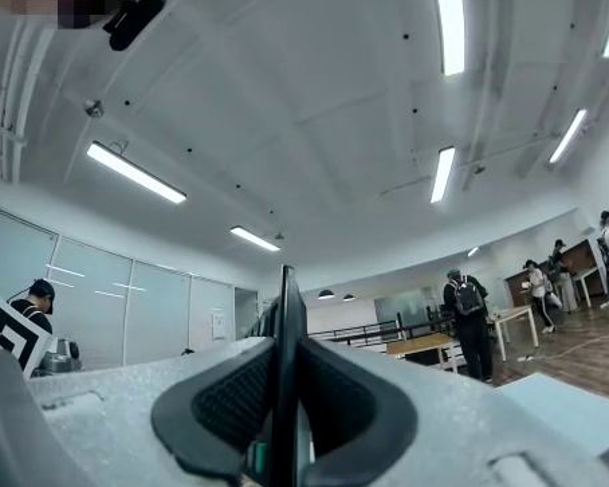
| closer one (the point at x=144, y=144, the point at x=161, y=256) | point at x=144, y=144 |
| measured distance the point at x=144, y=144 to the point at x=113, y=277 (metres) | 1.90 |
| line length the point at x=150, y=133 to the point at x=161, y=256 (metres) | 1.92 |
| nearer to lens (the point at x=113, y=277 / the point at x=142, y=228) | point at x=113, y=277 |
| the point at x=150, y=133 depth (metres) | 2.06 |
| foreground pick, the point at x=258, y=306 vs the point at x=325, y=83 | point at x=325, y=83 |
